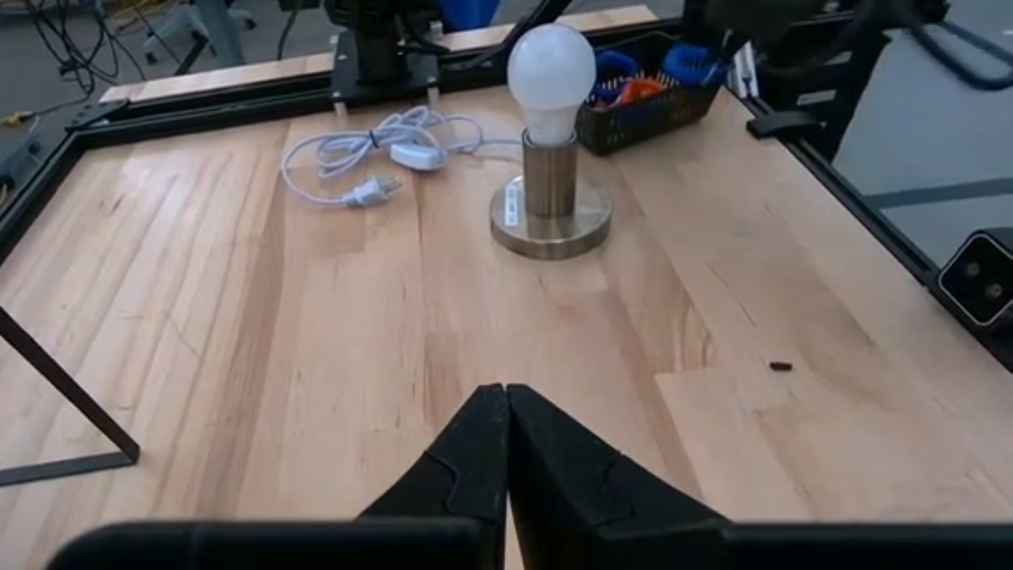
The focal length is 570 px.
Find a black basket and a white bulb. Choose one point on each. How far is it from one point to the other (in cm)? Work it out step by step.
Black basket: pixel (612, 127), depth ≈ 51.0 cm
White bulb: pixel (553, 53), depth ≈ 36.7 cm
Offset across the image ≈ 7.8 cm
Depth offset = 51.0 - 36.7 = 14.3 cm
Distance = √(offset across the image² + depth offset²) = √(7.8² + 14.3²) = 16.3 cm
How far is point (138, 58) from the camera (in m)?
3.001
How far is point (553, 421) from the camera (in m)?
0.087
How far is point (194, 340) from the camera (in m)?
0.423
